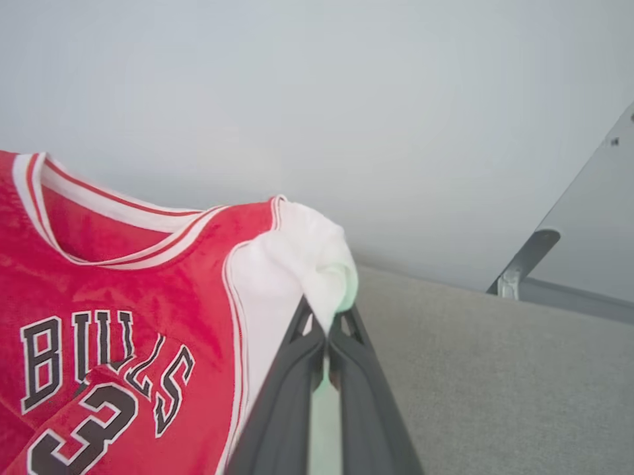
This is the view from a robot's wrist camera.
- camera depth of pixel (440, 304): 383 mm.
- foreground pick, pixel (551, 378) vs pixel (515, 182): Pixel (551, 378).
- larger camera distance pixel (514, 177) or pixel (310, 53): Pixel (514, 177).
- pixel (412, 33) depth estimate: 312 mm.
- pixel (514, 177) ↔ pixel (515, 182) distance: 8 mm.
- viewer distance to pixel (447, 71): 332 mm.
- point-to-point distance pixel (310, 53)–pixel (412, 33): 108 mm.
